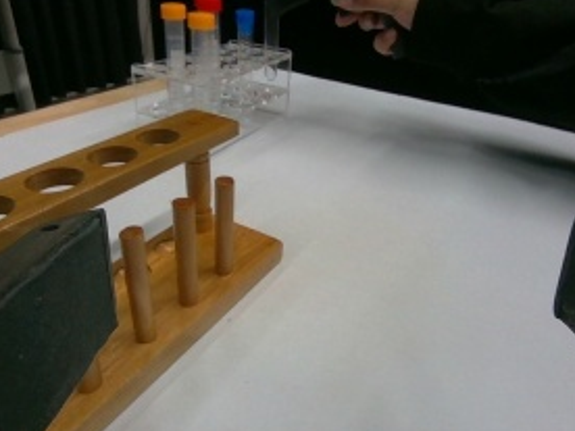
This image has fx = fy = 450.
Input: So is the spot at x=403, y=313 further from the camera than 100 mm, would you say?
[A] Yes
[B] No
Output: [A] Yes
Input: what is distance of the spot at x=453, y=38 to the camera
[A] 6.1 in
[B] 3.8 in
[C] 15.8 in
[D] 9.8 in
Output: [C] 15.8 in
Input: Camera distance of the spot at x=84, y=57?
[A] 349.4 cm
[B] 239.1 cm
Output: [B] 239.1 cm
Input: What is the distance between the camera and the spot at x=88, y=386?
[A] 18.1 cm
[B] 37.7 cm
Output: [A] 18.1 cm
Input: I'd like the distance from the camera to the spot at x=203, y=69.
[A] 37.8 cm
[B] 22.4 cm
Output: [A] 37.8 cm
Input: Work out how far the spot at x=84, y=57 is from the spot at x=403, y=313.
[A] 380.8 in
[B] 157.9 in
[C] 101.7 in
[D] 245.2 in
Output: [C] 101.7 in
